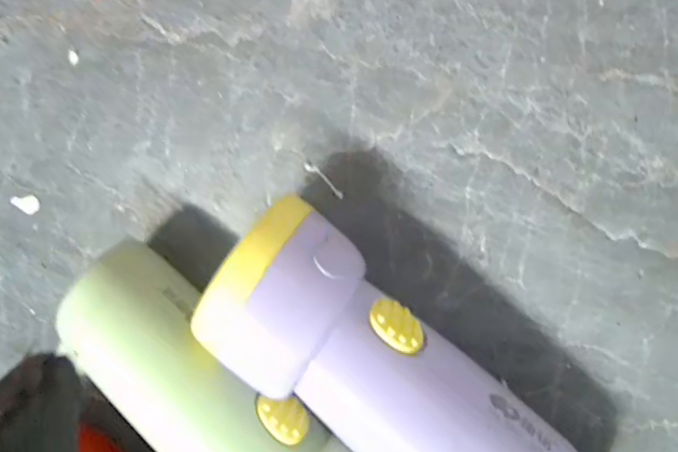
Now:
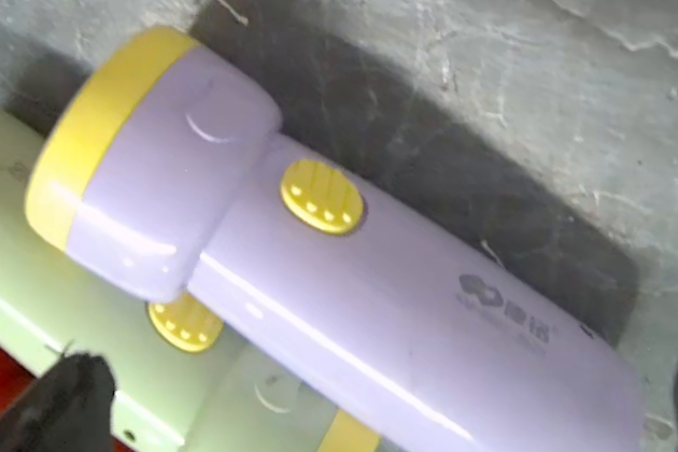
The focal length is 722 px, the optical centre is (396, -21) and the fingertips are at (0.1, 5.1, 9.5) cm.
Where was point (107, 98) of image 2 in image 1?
[262, 241]
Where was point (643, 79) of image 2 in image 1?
[620, 261]
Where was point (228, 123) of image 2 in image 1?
[339, 265]
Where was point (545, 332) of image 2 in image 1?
[548, 443]
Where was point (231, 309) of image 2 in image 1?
[325, 407]
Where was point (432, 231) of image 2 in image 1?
[470, 363]
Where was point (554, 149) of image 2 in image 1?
[557, 309]
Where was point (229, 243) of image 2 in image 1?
[331, 356]
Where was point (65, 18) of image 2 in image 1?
[205, 181]
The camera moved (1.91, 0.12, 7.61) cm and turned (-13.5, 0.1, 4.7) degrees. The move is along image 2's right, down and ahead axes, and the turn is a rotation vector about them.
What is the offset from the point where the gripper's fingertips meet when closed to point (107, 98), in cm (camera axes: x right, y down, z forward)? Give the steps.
Match in image 1: (262, 241)
Lens distortion: small
Corrected for the turn = (262, 241) rotated by (13.5, -0.1, -4.7) degrees = (282, 70)
Shift in x = 282 - 107 = 175 px
Pixels from centre = 282 - 396 = -114 px
Depth = (focal length * move right - pixels from centre * move ahead) / shift = (722 * 1.91 - (-114) * 7.61) / 175 = (1379.02 - (-867.54)) / 175 = 2246.56 / 175 = 12.8 cm
Right of the camera = (x - centre x) * depth / focal length = (107 - 396) * 12.8 / 722 = -5.1 cm
Down from the camera = (y - centre y) * depth / focal length = (98 - (-21)) * 12.8 / 722 = 2.1 cm
Offset = (right, down, depth) - fingertips = (-5.1, 2.1, 12.8) - (0.1, 5.1, 9.5) = (-5.2, -3.0, 3.3) cm
Would the fingertips close on that exact spot? no
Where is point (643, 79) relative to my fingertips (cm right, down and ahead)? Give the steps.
Match in image 1: (620, 261)
Lens distortion: small
Corrected for the turn = (620, 261) rotated by (13.5, -0.1, -4.7) degrees = (620, 61)
Shift in x = 620 - 643 = -23 px
Pixels from centre = 620 - 396 = 224 px
Depth = (focal length * move right - pixels from centre * move ahead) / shift = (722 * 1.91 - 224 * 7.61) / (-23) = (1379.02 - 1704.64) / (-23) = -325.62 / (-23) = 14.2 cm
Right of the camera = (x - centre x) * depth / focal length = (643 - 396) * 14.2 / 722 = 4.9 cm
Down from the camera = (y - centre y) * depth / focal length = (79 - (-21)) * 14.2 / 722 = 2.0 cm
Offset = (right, down, depth) - fingertips = (4.9, 2.0, 14.2) - (0.1, 5.1, 9.5) = (4.8, -3.1, 4.7) cm
Would the fingertips close on that exact spot? no
